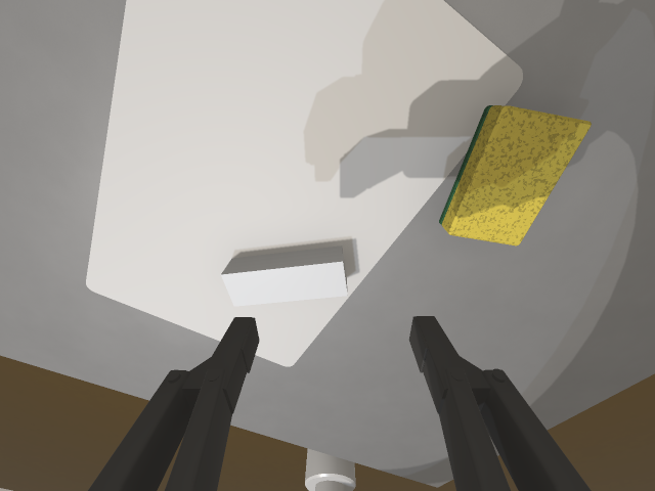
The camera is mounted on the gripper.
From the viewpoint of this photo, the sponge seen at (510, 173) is 17.9 centimetres away.
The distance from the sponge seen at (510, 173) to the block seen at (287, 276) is 18.6 centimetres.
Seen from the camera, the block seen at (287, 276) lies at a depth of 22.4 centimetres.
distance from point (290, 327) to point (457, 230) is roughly 20.2 centimetres
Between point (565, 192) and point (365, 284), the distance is 18.4 centimetres.
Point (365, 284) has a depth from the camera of 26.2 centimetres.
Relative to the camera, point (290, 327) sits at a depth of 29.3 centimetres.
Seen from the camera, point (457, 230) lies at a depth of 20.1 centimetres.
